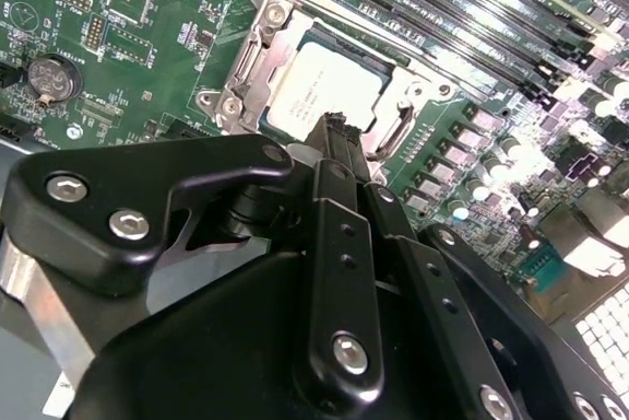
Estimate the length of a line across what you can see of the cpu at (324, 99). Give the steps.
True span: about 4.5 cm
Endpoints: (282, 76), (369, 124)
Span in the image = sqrt((369 - 282)^2 + (124 - 76)^2) = 99 px
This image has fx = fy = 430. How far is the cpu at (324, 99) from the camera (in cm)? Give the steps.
Depth = focal length * true span / span in the image = 430 * 4.5 / 99 = 19.5 cm
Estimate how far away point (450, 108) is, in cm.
20.0
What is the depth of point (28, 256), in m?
0.072
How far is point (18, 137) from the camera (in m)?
0.213
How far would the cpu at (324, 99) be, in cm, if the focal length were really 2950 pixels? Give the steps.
Depth = focal length * true span / span in the image = 2950 * 4.5 / 99 = 134.1 cm
